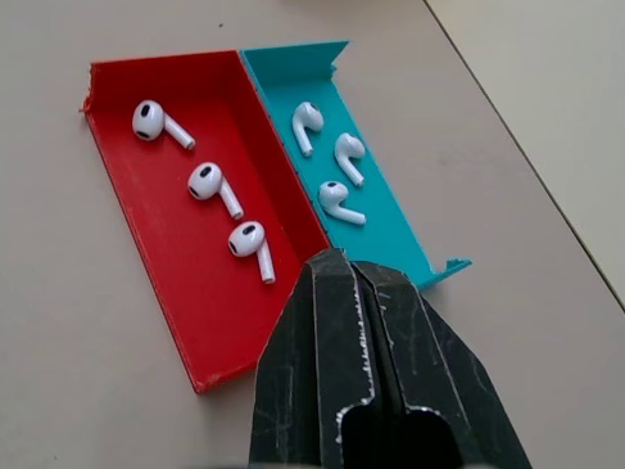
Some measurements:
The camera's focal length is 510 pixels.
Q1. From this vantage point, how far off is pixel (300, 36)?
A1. 32.4 centimeters

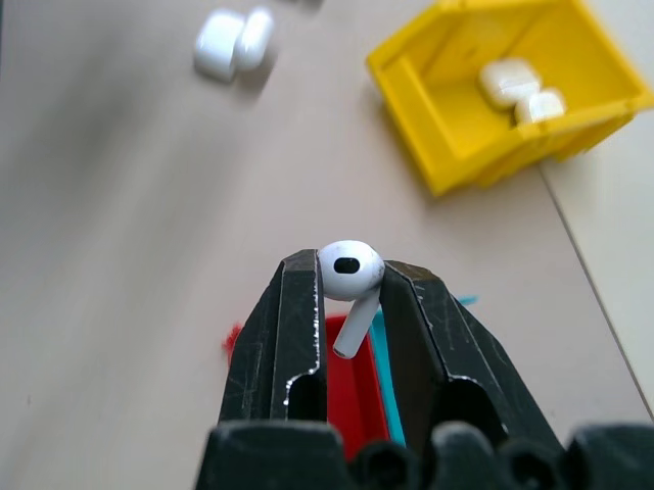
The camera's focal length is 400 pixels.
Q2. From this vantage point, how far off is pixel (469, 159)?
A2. 24.9 centimeters

